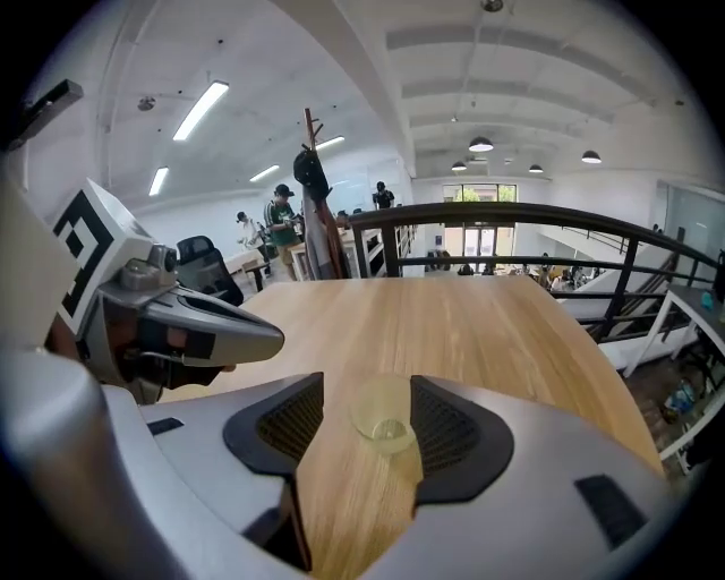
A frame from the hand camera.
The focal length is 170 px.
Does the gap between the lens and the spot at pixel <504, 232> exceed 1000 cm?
No

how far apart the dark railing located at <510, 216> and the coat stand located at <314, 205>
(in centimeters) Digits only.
97.7

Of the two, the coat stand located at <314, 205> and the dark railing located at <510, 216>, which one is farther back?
coat stand

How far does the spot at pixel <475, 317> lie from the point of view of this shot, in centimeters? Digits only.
37.1

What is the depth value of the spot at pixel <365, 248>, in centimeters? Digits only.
80.2

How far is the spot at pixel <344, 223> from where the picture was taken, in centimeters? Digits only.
227.8

